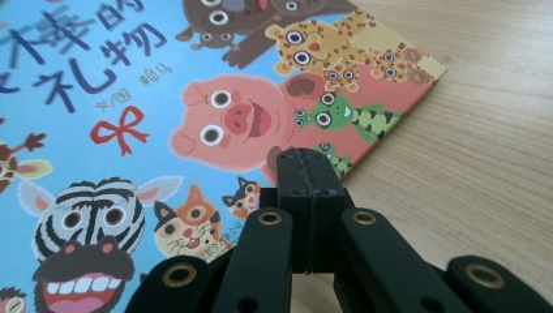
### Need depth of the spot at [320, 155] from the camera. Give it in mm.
94

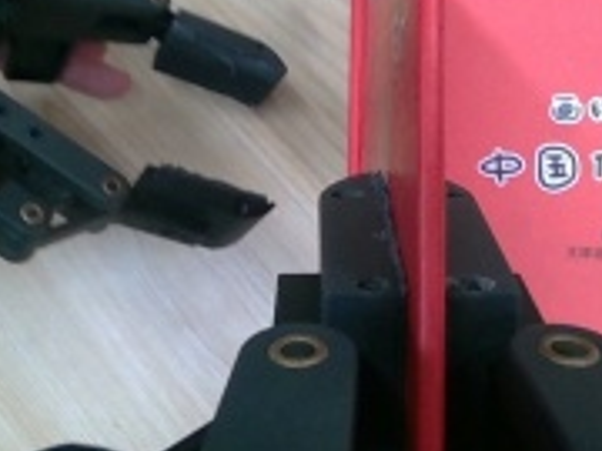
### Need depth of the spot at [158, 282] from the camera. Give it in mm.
283

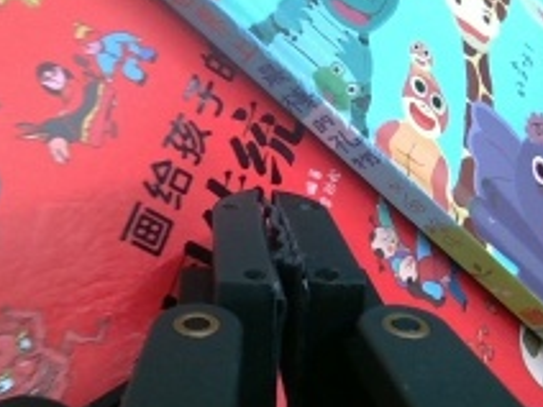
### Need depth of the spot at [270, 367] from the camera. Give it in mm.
75

